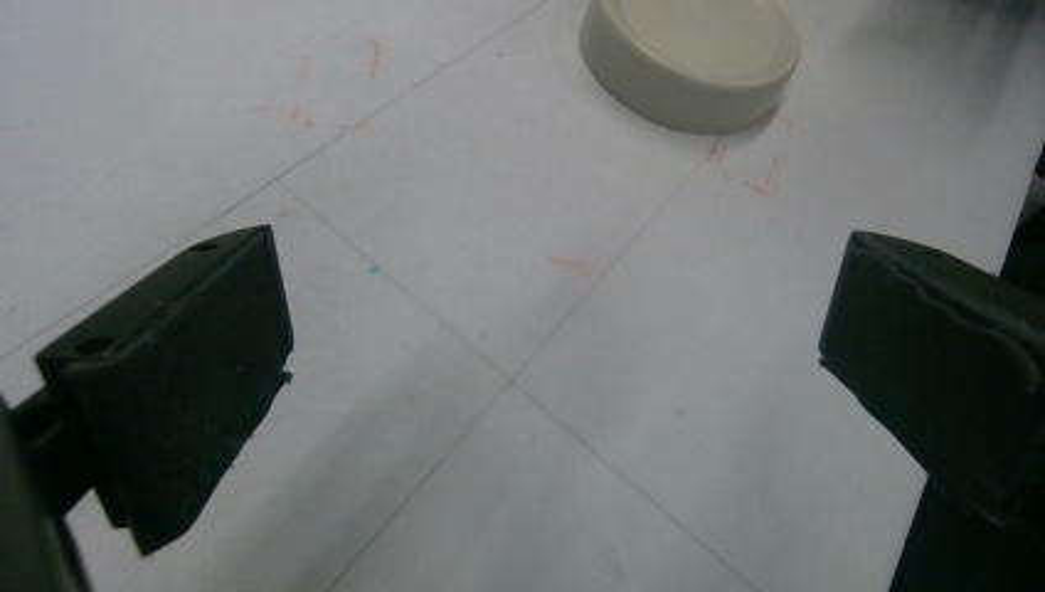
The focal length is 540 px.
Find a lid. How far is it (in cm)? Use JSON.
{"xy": [688, 57], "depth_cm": 18.8}
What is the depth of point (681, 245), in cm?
17.6
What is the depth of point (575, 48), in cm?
20.9
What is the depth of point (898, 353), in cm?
7.3
